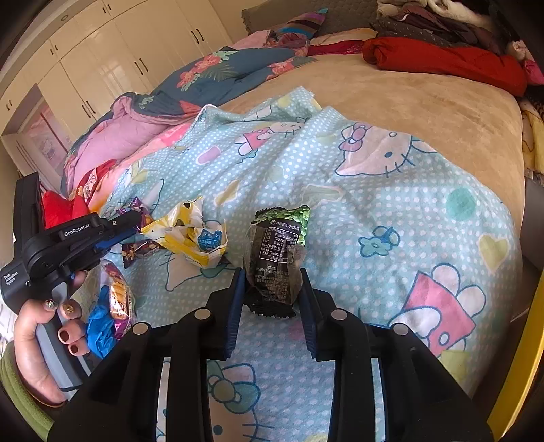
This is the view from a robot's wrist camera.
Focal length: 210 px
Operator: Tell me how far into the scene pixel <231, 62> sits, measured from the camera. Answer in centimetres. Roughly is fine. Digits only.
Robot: 61
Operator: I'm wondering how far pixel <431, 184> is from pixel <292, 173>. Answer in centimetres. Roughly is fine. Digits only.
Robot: 11
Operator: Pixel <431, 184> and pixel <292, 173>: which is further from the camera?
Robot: pixel <292, 173>
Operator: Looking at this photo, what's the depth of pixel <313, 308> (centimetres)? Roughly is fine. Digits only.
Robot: 8
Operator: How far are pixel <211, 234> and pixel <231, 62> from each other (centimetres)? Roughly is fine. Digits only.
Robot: 78
